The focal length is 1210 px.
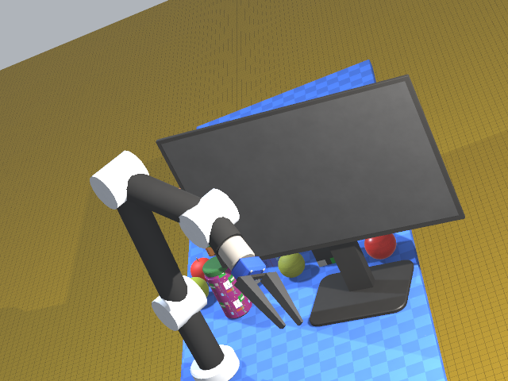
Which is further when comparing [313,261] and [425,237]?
[425,237]

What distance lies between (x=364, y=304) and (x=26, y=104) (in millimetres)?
4539

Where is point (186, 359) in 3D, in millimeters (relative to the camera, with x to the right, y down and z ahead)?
(-150, 374, 2673)

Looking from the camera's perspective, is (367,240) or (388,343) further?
(367,240)

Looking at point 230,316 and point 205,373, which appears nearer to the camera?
point 205,373

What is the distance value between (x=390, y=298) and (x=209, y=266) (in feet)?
1.36

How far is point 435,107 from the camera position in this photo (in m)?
4.81

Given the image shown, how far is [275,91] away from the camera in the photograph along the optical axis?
218.69 inches

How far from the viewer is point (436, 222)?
2.45m

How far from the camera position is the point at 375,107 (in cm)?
232.3

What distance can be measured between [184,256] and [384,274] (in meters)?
2.11

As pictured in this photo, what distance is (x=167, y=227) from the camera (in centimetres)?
490.3

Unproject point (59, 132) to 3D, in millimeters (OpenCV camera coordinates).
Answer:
(-1000, -295, 6224)

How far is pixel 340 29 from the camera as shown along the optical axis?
5.84 m

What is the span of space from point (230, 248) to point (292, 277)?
56.9cm

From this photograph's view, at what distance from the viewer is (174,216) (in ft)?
7.43

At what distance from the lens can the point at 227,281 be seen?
8.769ft
